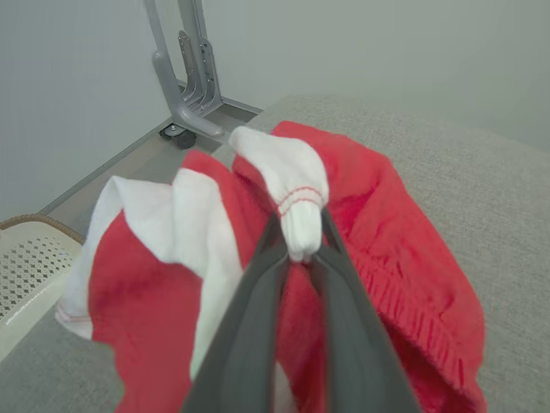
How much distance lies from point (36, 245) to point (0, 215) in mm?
82

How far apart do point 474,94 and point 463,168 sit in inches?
15.37

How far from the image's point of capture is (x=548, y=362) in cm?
13.9

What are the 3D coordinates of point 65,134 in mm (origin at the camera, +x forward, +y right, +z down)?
(562, -415, -143)

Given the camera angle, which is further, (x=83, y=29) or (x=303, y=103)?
(x=83, y=29)

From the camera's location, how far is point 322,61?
61.9cm

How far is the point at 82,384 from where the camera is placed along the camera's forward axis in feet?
0.520

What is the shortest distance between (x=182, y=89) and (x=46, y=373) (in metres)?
0.806

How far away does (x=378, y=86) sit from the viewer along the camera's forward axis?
0.590 meters

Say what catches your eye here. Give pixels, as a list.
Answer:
- garment (297, 213)

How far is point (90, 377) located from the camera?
16.0cm

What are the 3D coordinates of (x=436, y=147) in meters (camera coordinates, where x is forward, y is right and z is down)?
(0.256, 0.155, -0.057)

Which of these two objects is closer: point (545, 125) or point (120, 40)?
point (545, 125)

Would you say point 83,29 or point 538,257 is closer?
point 538,257

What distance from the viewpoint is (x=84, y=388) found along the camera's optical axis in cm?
15.7

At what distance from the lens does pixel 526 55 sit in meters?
0.419

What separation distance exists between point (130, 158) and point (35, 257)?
0.321 m

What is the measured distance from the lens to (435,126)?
0.282m
